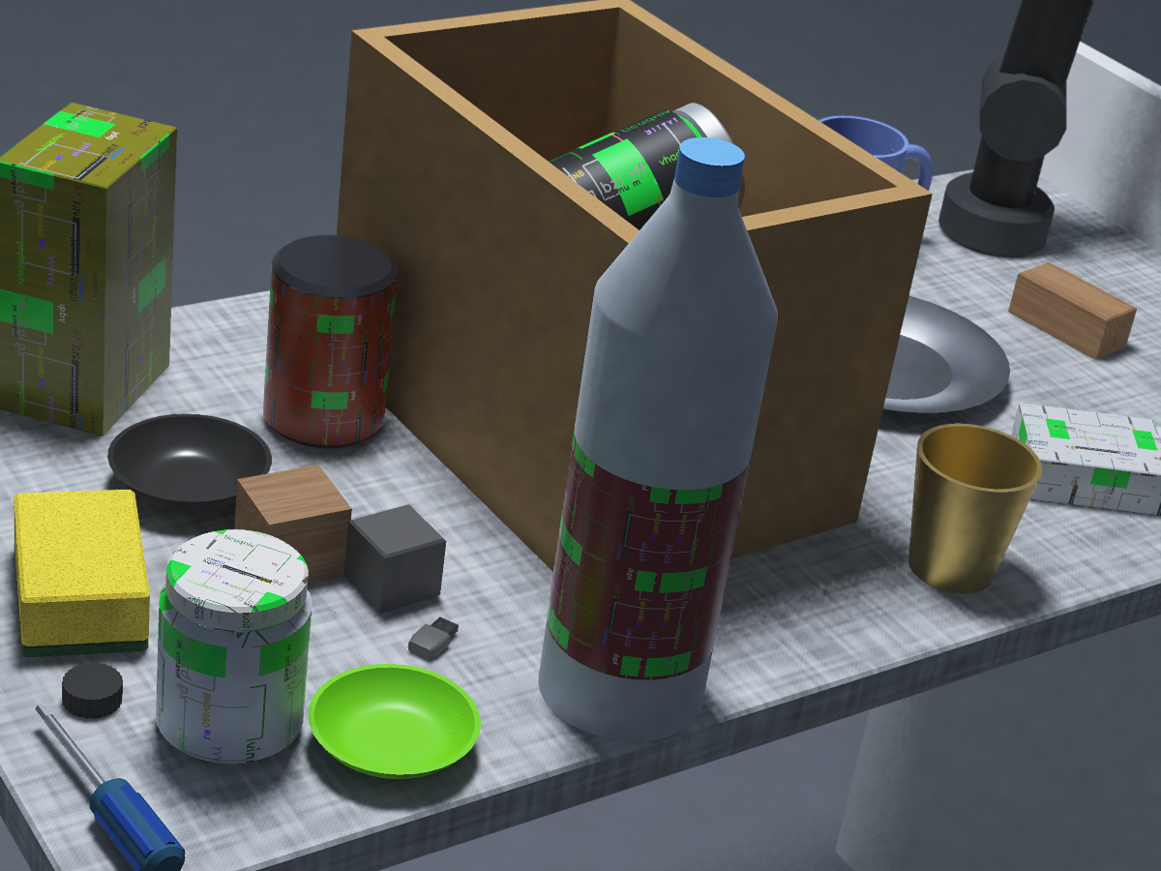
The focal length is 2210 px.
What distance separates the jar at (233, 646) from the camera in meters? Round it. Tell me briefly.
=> I'd say 1.0 m.
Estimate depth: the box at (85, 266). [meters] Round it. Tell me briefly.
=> 1.3 m or so.
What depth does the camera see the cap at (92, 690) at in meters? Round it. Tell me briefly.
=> Looks like 1.1 m.
